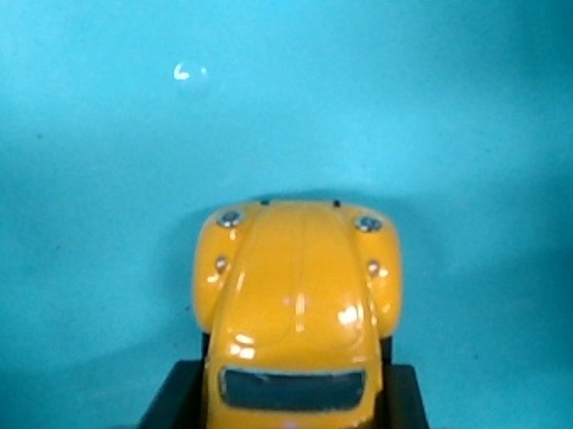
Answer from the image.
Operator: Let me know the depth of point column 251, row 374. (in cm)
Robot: It's roughly 13.7 centimetres from the lens.
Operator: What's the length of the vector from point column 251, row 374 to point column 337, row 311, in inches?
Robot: My estimate is 0.9 inches.
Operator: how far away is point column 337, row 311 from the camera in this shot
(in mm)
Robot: The camera is 139 millimetres from point column 337, row 311.
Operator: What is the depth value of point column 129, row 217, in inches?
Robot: I'd estimate 6.9 inches.
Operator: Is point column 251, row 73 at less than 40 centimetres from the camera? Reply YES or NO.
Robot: YES
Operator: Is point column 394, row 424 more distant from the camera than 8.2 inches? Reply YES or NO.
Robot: NO
